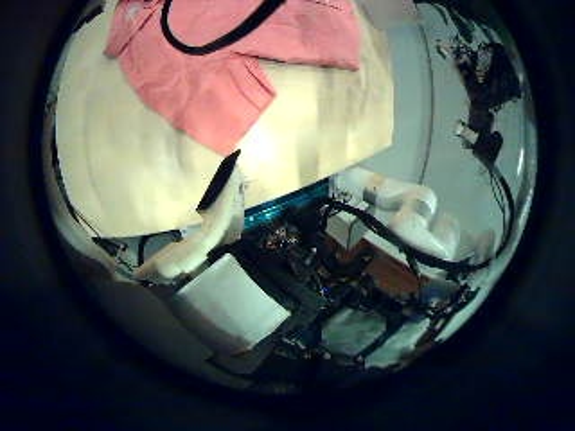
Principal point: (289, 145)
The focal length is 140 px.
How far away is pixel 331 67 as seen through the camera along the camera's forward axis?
0.997 feet

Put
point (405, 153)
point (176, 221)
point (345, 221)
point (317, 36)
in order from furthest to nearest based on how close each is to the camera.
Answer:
point (345, 221) → point (405, 153) → point (317, 36) → point (176, 221)

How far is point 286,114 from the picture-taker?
0.893 feet

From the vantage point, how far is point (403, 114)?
0.809 meters

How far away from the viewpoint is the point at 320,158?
346 millimetres

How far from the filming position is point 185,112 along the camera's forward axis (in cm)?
17.3

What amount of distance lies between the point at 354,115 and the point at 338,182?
222mm

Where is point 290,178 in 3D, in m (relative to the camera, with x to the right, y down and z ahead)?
(0.001, 0.077, 0.311)

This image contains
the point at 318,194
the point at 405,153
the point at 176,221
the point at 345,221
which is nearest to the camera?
the point at 176,221

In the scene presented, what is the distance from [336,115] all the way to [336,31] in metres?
0.244

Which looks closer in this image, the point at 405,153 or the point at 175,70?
the point at 175,70

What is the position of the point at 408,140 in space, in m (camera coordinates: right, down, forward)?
(0.901, -0.034, 0.814)

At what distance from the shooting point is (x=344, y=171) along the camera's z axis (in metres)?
0.421

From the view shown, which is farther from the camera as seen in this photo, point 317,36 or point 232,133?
point 317,36

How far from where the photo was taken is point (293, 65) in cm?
25.7

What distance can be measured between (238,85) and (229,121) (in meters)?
0.061

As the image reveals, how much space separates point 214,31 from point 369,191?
49.1cm

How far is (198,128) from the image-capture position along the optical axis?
0.189 metres

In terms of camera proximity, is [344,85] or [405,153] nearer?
[344,85]

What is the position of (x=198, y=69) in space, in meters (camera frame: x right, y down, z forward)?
(-0.141, -0.119, 0.167)

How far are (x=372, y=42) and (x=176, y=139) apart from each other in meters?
0.666

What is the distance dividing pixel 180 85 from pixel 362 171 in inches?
19.38

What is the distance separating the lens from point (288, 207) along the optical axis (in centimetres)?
38.7
